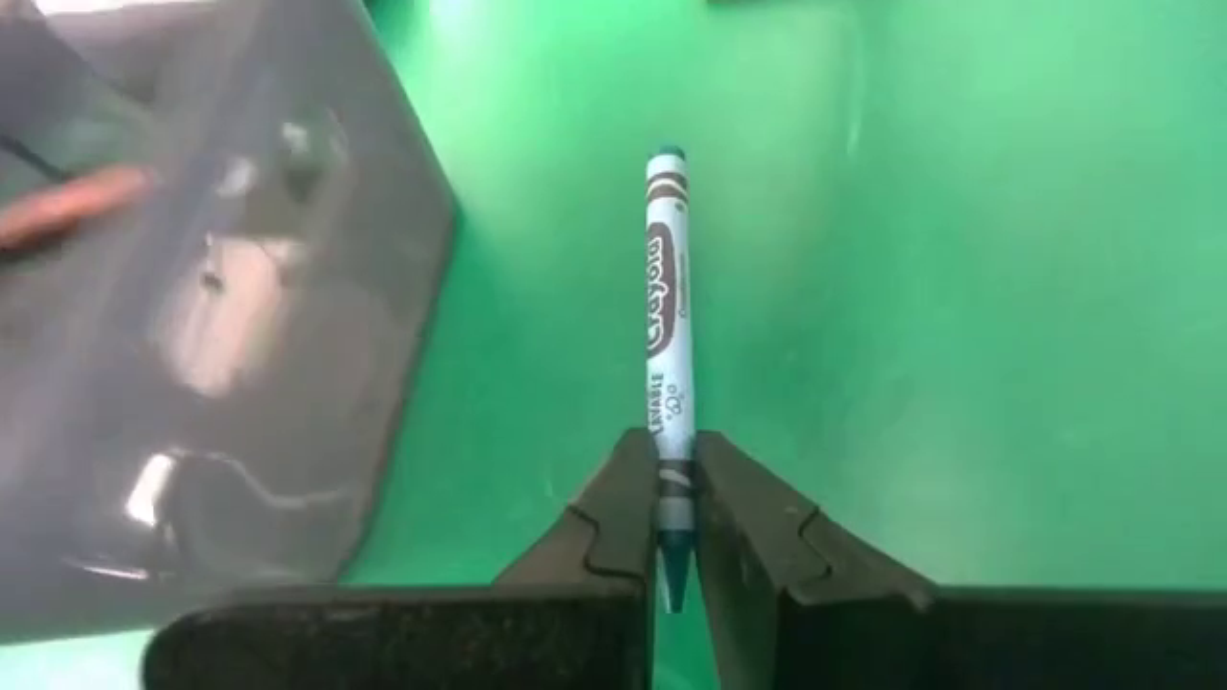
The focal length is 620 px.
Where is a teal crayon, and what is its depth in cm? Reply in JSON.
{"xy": [666, 309], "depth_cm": 10.9}
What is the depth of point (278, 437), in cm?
11.0
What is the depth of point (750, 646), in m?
0.068
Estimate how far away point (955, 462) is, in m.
0.122
